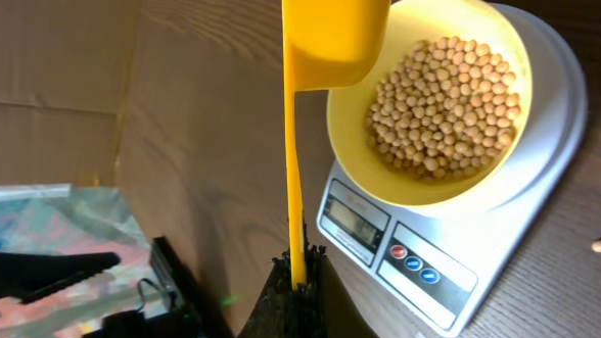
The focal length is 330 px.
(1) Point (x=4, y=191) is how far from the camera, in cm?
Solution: 77.0 cm
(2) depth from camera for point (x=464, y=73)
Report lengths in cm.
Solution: 20.1 cm
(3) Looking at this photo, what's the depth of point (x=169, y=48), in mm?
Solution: 632 mm
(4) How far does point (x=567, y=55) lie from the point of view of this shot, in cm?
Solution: 18.4 cm
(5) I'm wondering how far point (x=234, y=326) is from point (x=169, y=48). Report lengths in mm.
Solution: 511 mm
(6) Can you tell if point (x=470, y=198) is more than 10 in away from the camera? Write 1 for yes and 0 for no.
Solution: 0
